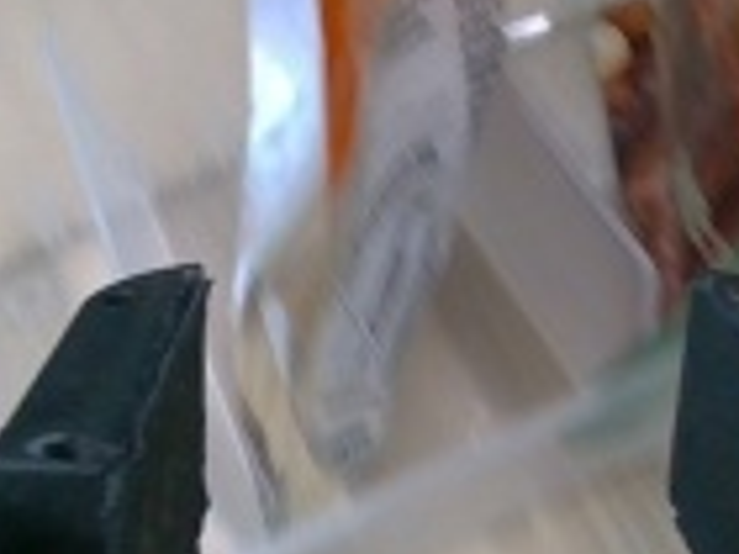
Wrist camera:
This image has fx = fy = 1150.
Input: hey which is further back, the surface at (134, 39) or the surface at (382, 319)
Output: surface at (134, 39)
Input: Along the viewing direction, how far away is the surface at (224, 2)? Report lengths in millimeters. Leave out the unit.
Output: 275
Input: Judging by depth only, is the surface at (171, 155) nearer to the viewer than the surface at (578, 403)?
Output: no
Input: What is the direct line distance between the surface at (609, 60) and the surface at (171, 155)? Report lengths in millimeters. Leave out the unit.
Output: 117
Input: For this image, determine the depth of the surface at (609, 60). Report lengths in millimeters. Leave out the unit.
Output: 301
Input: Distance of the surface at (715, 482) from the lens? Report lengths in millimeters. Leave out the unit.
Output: 95
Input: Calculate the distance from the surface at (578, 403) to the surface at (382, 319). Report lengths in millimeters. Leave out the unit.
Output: 39
